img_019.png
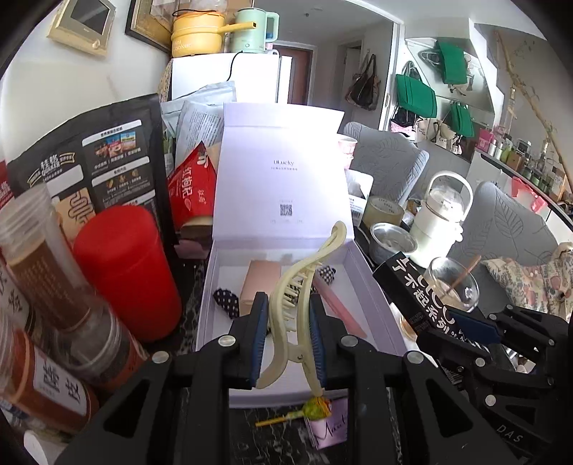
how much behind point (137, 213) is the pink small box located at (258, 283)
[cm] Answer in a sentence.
From the camera, the pink small box located at (258, 283) is more distant than point (137, 213) by 7.5 cm.

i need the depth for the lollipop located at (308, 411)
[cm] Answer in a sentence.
The z-distance from the camera to the lollipop located at (308, 411) is 16.1 cm.

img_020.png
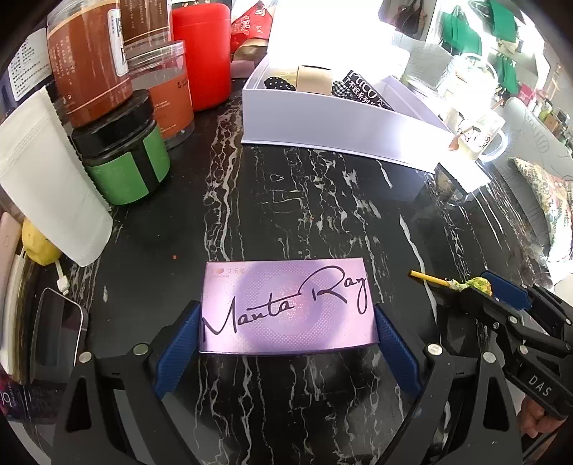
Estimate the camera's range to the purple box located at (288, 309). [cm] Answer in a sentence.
The depth at the purple box located at (288, 309) is 10.3 cm.

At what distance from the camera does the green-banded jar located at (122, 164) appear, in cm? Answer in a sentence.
The green-banded jar located at (122, 164) lies at roughly 11.7 cm from the camera.

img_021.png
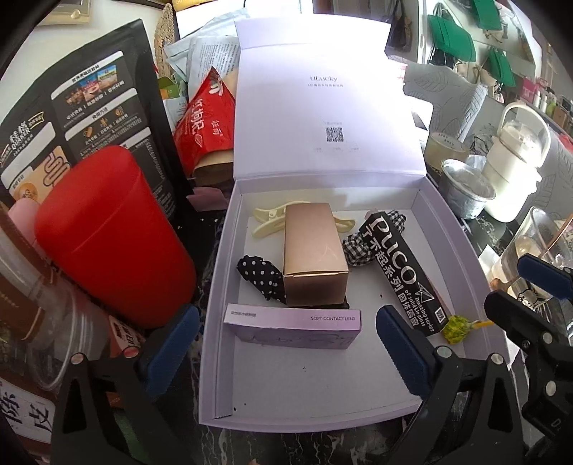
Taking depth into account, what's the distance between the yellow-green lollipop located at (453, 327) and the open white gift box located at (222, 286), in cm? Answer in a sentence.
Going straight from the yellow-green lollipop located at (453, 327) to the open white gift box located at (222, 286) covers 19.6 cm.

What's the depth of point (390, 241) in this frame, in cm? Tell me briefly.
Along the camera's viewing axis, point (390, 241) is 16.7 cm out.

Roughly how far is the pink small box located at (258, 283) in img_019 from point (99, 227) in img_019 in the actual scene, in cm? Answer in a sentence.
Point (99, 227) in img_019 lies at a distance from the pink small box located at (258, 283) in img_019 of about 19.4 cm.

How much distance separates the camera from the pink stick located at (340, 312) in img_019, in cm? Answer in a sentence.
Looking through the camera, the pink stick located at (340, 312) in img_019 is about 27.1 cm away.

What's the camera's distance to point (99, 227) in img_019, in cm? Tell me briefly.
The depth of point (99, 227) in img_019 is 16.2 cm.

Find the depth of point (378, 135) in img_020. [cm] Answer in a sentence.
The camera sees point (378, 135) in img_020 at a depth of 18.1 cm.

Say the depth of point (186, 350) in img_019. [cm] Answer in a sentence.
Point (186, 350) in img_019 has a depth from the camera of 22.8 cm.

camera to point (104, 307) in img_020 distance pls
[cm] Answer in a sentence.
The distance between the lens and point (104, 307) in img_020 is 10.6 cm.

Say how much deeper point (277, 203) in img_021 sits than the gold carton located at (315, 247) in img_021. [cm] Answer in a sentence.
The depth gap between the gold carton located at (315, 247) in img_021 and the farther point (277, 203) in img_021 is 8.5 cm.

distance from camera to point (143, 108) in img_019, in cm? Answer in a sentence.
Seen from the camera, point (143, 108) in img_019 lies at a depth of 20.3 cm.

